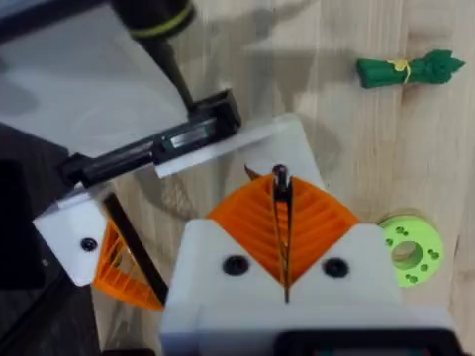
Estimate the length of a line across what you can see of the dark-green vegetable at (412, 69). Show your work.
Real size: about 10.2 cm
Opposite edges: (359, 76), (464, 63)
Apparent size = sqrt((464 - 359)^2 + (76 - 63)^2) = 106 px
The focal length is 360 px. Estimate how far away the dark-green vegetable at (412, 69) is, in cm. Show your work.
Distance from the camera = focal length * real size / apparent size = 360 * 10.2 / 106 = 34.6 cm
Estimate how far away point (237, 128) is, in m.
0.204
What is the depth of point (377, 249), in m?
0.147
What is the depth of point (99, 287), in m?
0.242
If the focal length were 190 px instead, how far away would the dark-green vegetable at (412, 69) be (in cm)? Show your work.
Distance from the camera = focal length * real size / apparent size = 190 * 10.2 / 106 = 18.3 cm
